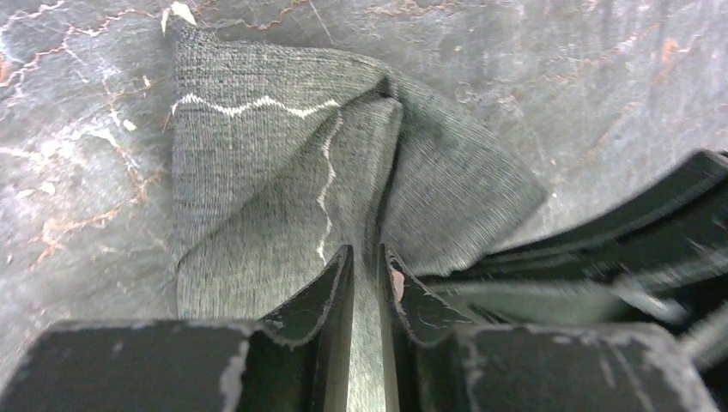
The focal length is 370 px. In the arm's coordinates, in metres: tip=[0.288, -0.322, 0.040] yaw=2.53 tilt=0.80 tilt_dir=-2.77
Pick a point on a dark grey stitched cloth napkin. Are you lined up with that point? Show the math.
Dark grey stitched cloth napkin: pixel (330, 158)
Going straight down, the gripper lands at: (344, 240)
Offset right in the image ≈ -0.006 m
Offset up in the image ≈ 0.037 m
Image right, in the arm's axes = (cos(yaw), sin(yaw)) = (cos(2.53), sin(2.53)) = (-0.819, 0.574)
Image up, in the arm's axes = (-sin(yaw), cos(yaw)) = (-0.574, -0.819)
Move = offset right · image right + offset up · image up = -0.006 · (-0.819, 0.574) + 0.037 · (-0.574, -0.819) = (-0.016, -0.034) m
Goal = tip + move = (0.288, -0.322) + (-0.016, -0.034) = (0.272, -0.356) m
Distance to move = √((-0.016)² + (-0.034)²) = 0.038 m
Lined up (within 0.02 m)? 0.038 ≥ 0.02, so no
